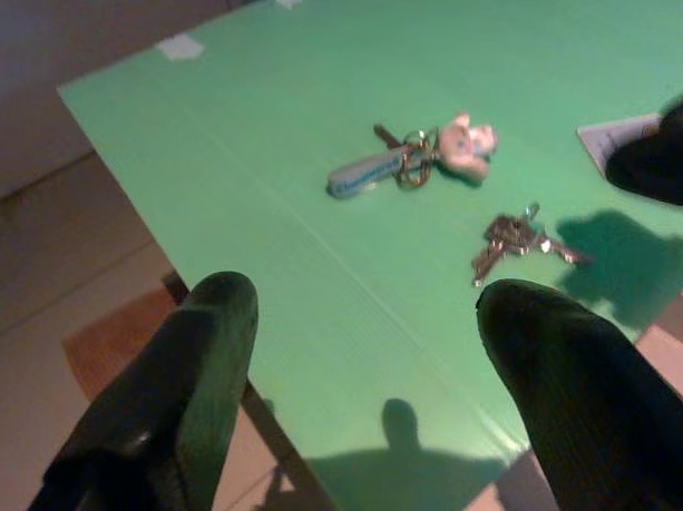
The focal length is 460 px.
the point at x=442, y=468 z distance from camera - 212 millimeters
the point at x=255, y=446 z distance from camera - 756 millimeters
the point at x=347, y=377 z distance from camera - 243 millimeters
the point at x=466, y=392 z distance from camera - 233 millimeters
